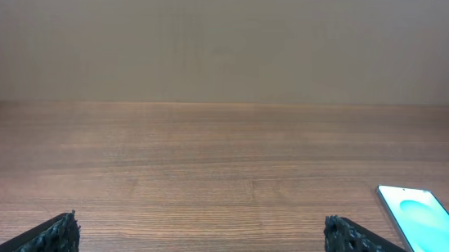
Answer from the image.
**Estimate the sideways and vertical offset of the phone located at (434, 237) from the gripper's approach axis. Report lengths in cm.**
25.8 centimetres right / 16.3 centimetres down

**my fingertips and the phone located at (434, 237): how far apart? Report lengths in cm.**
33.8 centimetres

